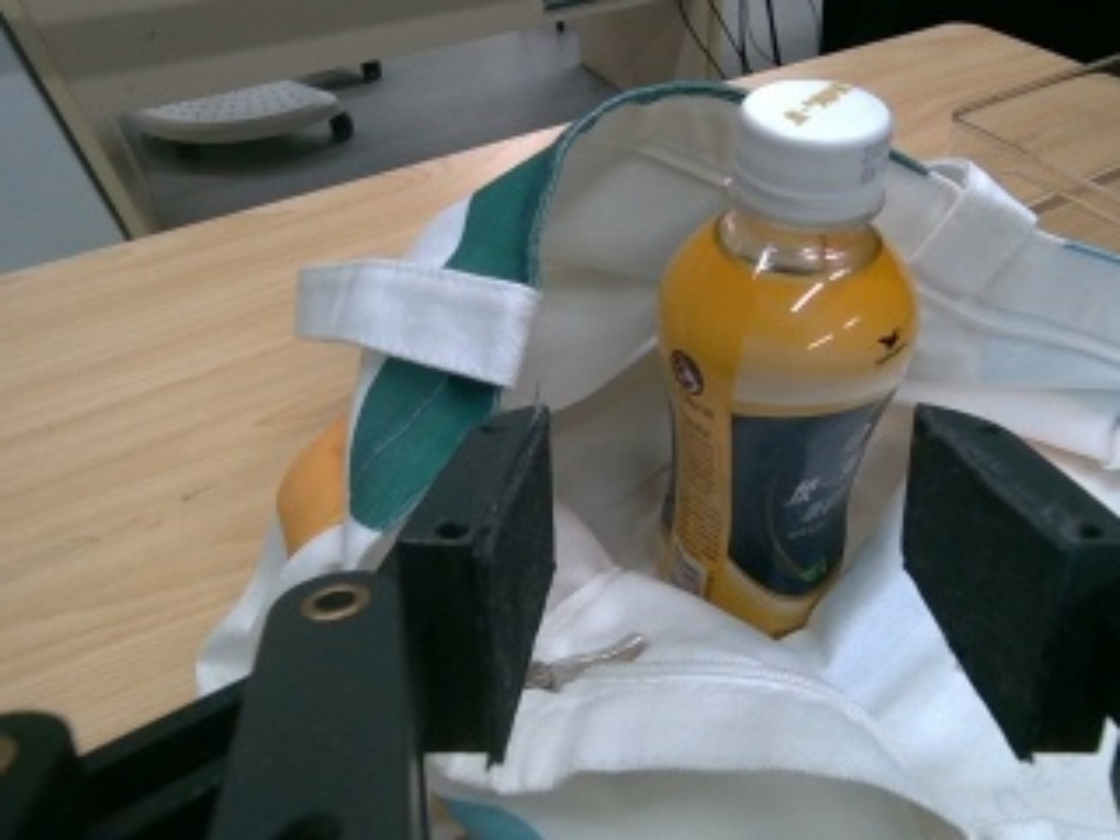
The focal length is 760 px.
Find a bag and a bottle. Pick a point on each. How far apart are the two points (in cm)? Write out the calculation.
Bag: at (817, 733), depth ≈ 15.7 cm
Bottle: at (789, 327), depth ≈ 15.5 cm
Gap across the image ≈ 8.4 cm
Depth gap = 15.7 − 15.5 = 0.2 cm
Total distance = √(gap across the image² + depth gap²) = √(8.4² + 0.2²) = 8.4 cm
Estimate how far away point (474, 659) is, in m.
0.073
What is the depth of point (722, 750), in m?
0.153
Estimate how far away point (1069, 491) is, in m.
0.077
